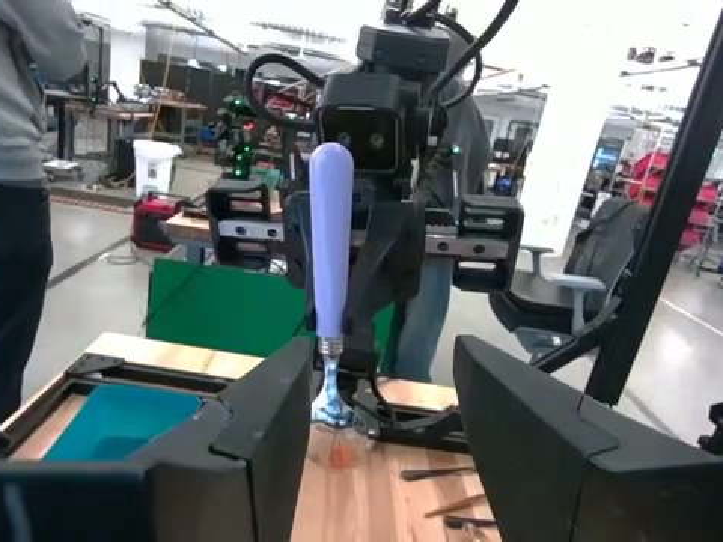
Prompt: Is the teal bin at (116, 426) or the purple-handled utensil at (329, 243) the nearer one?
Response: purple-handled utensil

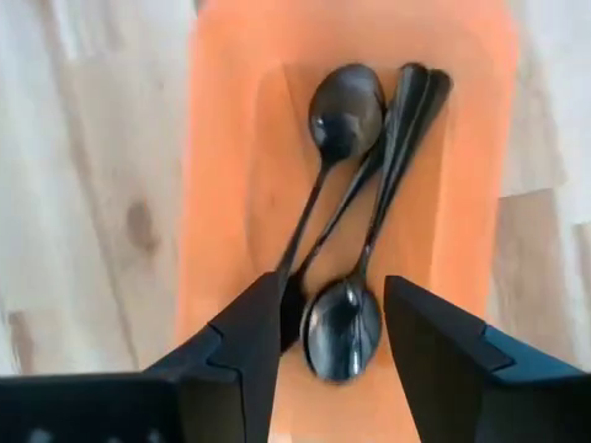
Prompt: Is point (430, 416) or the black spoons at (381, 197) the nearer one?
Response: point (430, 416)

